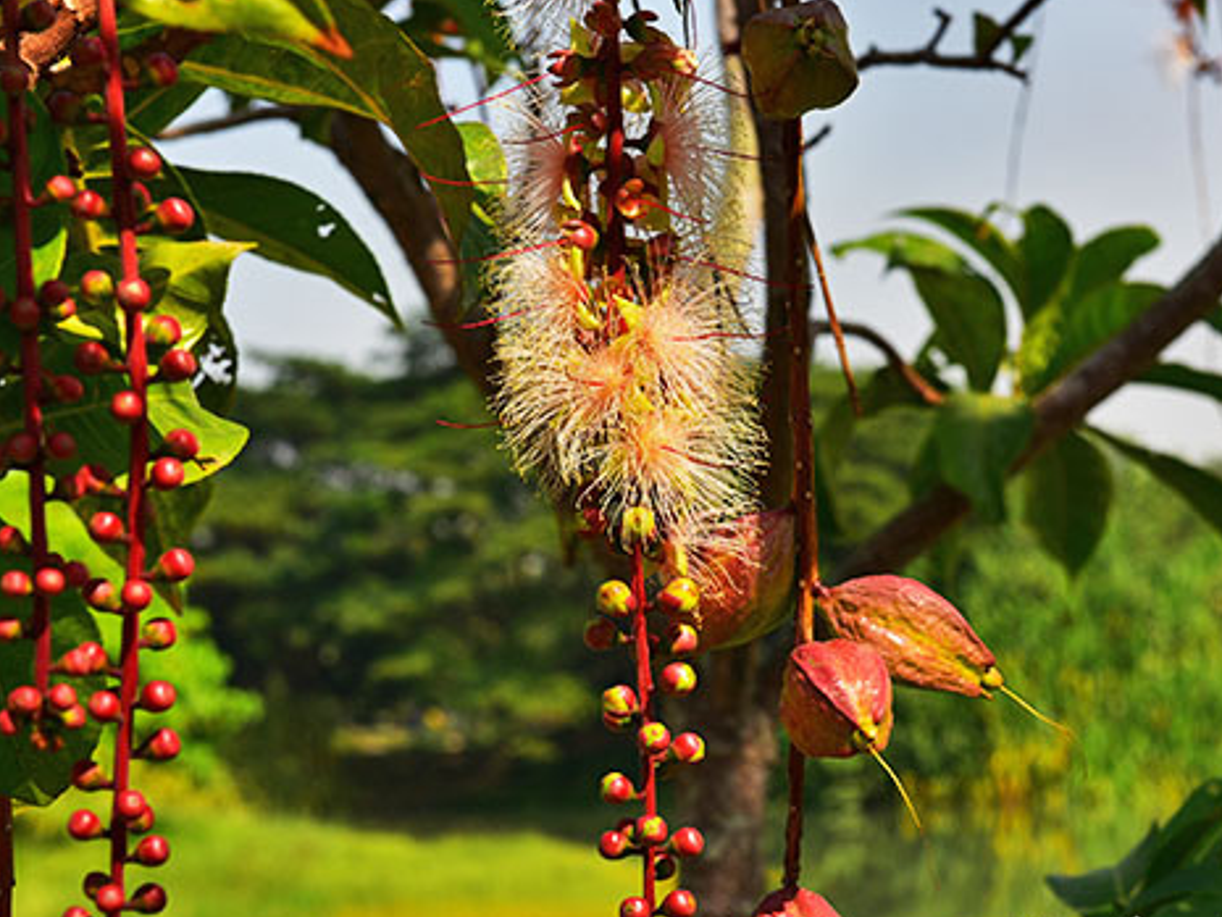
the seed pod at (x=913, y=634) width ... 2.6 cm
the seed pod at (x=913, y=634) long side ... 5.5 cm
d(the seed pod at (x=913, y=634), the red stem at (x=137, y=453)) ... 21.5 cm
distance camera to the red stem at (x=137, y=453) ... 56.6 cm
